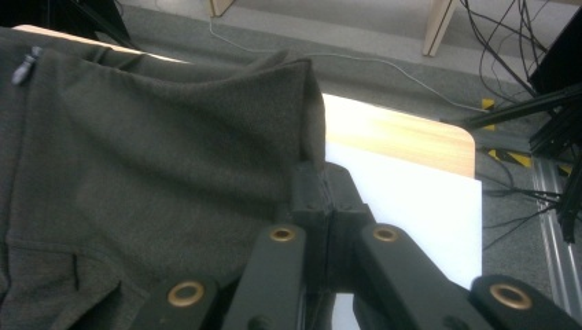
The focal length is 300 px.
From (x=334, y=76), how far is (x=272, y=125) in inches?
55.11

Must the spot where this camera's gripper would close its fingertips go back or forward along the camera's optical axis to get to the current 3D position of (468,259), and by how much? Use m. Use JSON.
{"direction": "forward", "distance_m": 0.171}

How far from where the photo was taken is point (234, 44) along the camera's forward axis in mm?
1610

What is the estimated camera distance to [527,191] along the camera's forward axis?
107.8 centimetres

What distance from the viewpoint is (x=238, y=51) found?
1.579m

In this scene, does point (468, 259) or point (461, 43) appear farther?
point (461, 43)

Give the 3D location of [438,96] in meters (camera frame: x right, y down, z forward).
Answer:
(0.690, -0.320, 1.376)

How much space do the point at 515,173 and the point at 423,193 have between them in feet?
3.603

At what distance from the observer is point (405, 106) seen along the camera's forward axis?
134.4cm

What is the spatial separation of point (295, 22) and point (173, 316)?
74.08 inches

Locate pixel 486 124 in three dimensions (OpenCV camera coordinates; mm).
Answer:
(788, -166, 1185)

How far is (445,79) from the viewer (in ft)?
4.732

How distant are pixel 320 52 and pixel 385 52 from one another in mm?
339

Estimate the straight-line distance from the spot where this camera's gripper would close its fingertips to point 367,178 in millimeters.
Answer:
237

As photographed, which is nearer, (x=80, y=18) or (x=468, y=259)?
(x=468, y=259)

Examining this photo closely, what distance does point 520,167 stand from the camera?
3.812 feet

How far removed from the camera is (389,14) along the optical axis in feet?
5.802

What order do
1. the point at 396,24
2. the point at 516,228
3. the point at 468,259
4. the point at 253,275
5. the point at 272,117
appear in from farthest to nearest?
the point at 396,24 → the point at 516,228 → the point at 468,259 → the point at 272,117 → the point at 253,275

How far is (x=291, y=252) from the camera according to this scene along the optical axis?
0.066 meters

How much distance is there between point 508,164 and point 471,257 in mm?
1126

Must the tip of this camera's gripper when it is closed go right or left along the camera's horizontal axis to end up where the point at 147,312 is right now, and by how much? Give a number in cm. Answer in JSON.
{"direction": "left", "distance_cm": 3.4}

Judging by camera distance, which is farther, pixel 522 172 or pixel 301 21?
pixel 301 21

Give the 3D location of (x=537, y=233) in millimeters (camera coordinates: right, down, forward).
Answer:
(838, 227, 999)

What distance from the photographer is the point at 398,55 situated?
5.066 ft

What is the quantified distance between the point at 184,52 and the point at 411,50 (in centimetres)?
120.1

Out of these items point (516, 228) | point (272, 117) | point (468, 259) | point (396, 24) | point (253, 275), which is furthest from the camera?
point (396, 24)

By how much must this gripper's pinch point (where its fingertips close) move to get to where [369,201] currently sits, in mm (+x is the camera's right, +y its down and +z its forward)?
(77, 30, 207)
